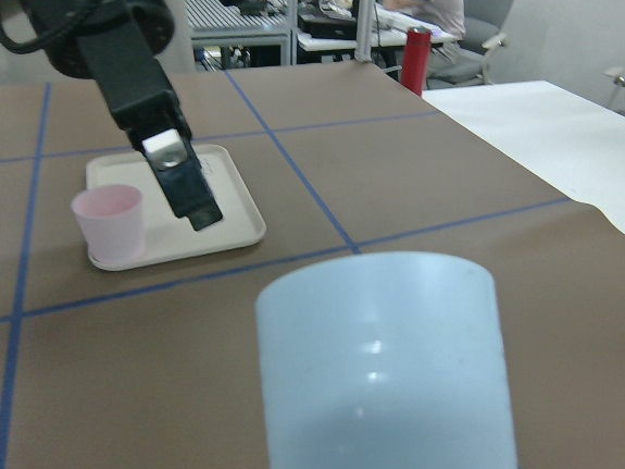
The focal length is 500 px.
nearer the camera, the pale pink IKEA cup at <107, 210> or the pale blue plastic cup at <385, 375>	The pale blue plastic cup
the pale pink IKEA cup at <107, 210> maximum length	9 cm
